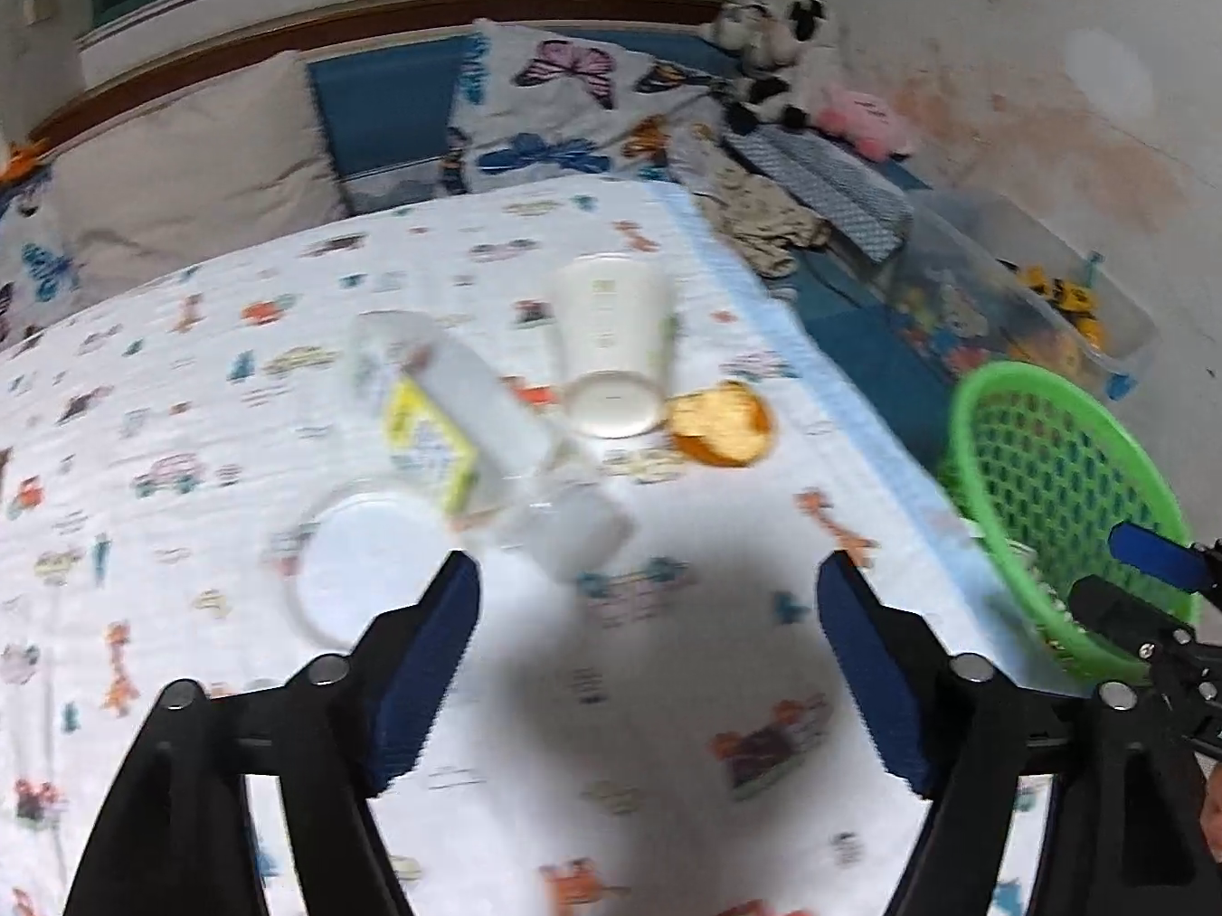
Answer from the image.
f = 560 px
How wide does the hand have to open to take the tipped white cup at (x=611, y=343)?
59 mm.
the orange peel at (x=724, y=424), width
53 mm.
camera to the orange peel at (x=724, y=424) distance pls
282 mm.
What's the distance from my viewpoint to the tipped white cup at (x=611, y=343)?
264 mm.
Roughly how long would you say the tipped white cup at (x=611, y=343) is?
100 mm.
